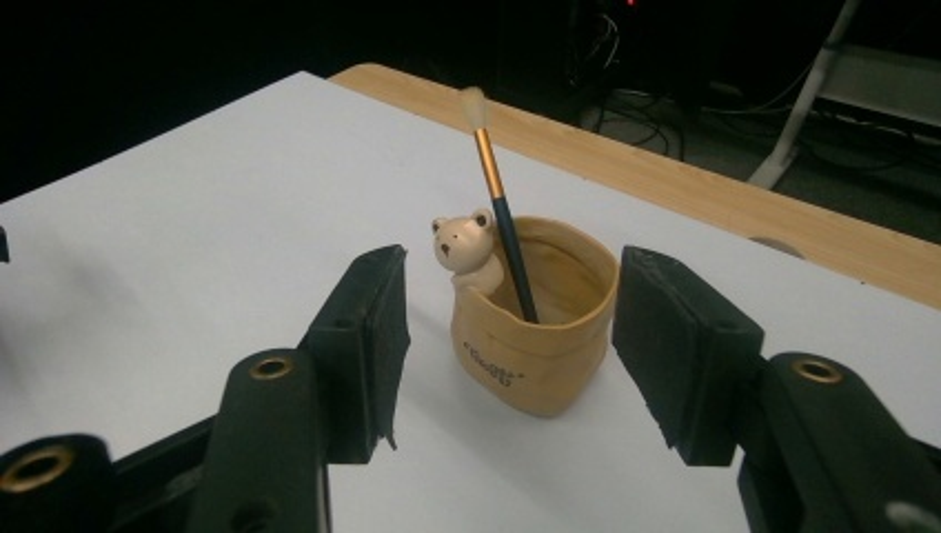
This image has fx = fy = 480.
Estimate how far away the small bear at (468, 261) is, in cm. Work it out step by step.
True size ≈ 3.1 cm
Endpoints: (461, 219), (473, 287)
Size in the image = √((473 − 461)² + (287 − 219)²) = 69 px
Distance from the camera = focal length × true size / size in the image = 480 × 3.1 / 69 = 21.6 cm
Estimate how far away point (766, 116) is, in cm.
168.9
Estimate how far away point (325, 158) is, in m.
0.45
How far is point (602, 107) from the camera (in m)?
1.86
